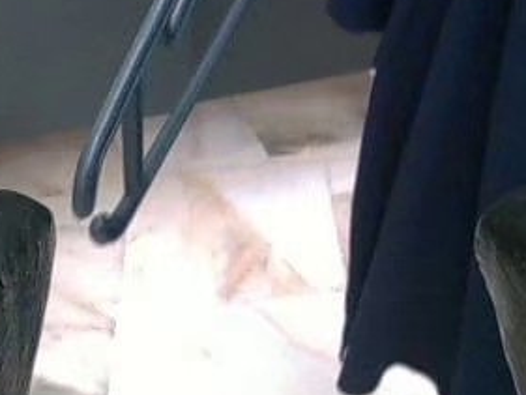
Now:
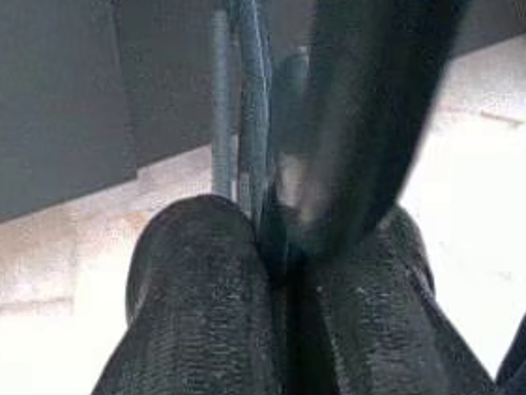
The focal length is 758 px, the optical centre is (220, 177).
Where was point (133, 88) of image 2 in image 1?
[193, 30]
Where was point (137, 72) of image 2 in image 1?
[198, 15]
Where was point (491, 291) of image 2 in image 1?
hidden
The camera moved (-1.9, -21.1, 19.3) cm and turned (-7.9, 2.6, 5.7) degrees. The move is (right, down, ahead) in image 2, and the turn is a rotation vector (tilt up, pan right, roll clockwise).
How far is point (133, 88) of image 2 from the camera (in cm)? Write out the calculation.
Same point in image 1: (193, 30)
Lens distortion: small
Without the rotation = (193, 30) rotated by (7.9, -2.6, -5.7) degrees = (136, -77)
Disparity in y = -77 - 88 = -165 px
Pixels from centre = -77 - 177 = -254 px
Depth = (focal length · move down - pixels from centre · move ahead) / disparity = (758 · (-21.1) - (-254) · 19.3) / (-165) = (-15993.8 - (-4902.2)) / (-165) = -11091.6 / (-165) = 67.2 cm
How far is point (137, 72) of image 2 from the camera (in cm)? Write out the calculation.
Same point in image 1: (198, 15)
Lens distortion: small
Without the rotation = (198, 15) rotated by (7.9, -2.6, -5.7) degrees = (140, -94)
Disparity in y = -94 - 72 = -166 px
Pixels from centre = -94 - 177 = -271 px
Depth = (focal length · move down - pixels from centre · move ahead) / disparity = (758 · (-21.1) - (-271) · 19.3) / (-166) = (-15993.8 - (-5230.3)) / (-166) = -10763.5 / (-166) = 64.8 cm
